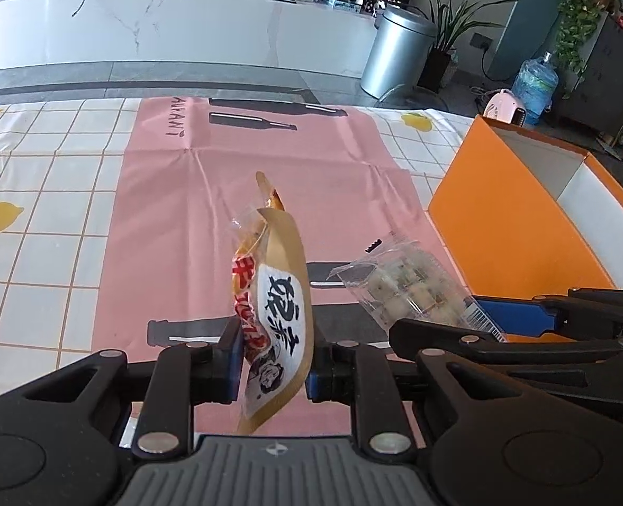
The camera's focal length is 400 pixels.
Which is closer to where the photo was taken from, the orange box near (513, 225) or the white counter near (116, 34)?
Of the white counter near (116, 34) and the orange box near (513, 225), the one nearer the lens is the orange box.
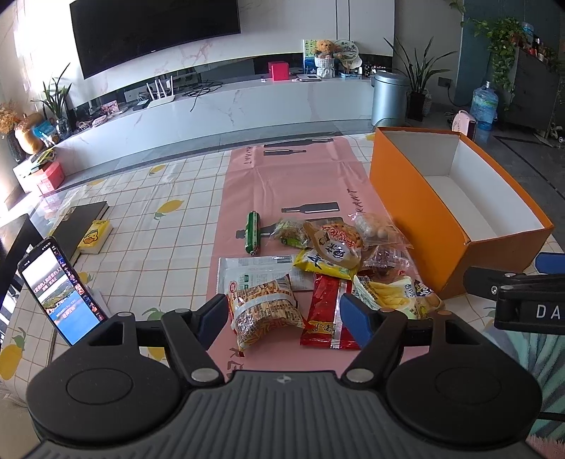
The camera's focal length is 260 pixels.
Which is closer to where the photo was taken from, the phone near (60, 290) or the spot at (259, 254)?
Of the spot at (259, 254) and the phone near (60, 290), the one nearer the lens is the phone near (60, 290).
